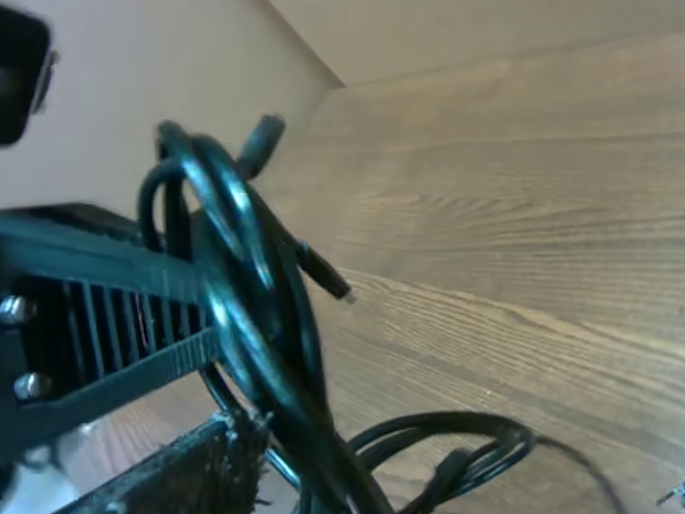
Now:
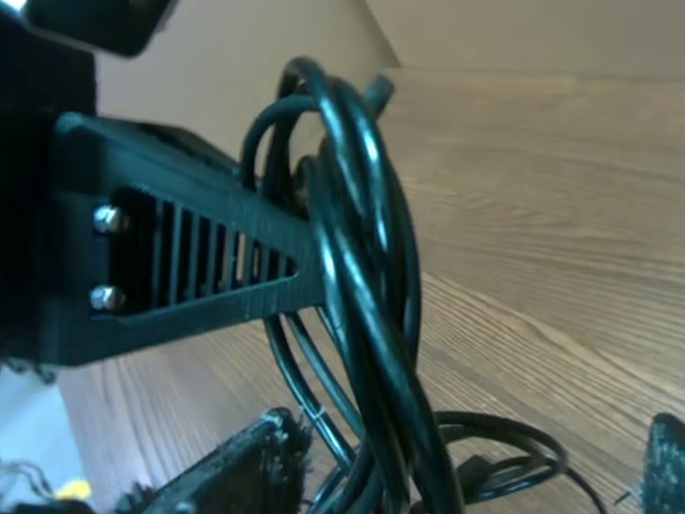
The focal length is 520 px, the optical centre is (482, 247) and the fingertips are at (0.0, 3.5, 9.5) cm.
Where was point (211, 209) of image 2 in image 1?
[118, 279]
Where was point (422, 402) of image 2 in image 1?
[325, 430]
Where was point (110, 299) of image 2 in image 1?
[35, 386]
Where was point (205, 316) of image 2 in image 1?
[138, 381]
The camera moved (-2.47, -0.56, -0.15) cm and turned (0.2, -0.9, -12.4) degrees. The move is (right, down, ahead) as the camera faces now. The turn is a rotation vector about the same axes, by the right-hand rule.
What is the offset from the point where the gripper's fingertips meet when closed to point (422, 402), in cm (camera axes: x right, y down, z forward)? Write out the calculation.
Match in image 1: (325, 430)
Lens distortion: small
With the camera's turn undone = (325, 430) rotated by (-0.2, 0.9, 12.4) degrees = (298, 394)
Shift in x = 298 - 422 = -124 px
Pixels from centre = 298 - 482 = -184 px
Depth = (focal length * move right - pixels from centre * move ahead) / shift = (520 * (-2.47) - (-184) * (-0.15)) / (-124) = (-1284.4 - 27.6) / (-124) = -1312 / (-124) = 10.6 cm
Right of the camera = (x - centre x) * depth / focal length = (422 - 482) * 10.6 / 520 = -1.2 cm
Down from the camera = (y - centre y) * depth / focal length = (402 - 247) * 10.6 / 520 = 3.2 cm
From the fingertips = (right, down, depth) - fingertips = (-1.2, 3.2, 10.6) - (0.0, 3.5, 9.5) = (-1.2, -0.3, 1.1) cm
Between the fingers? maybe
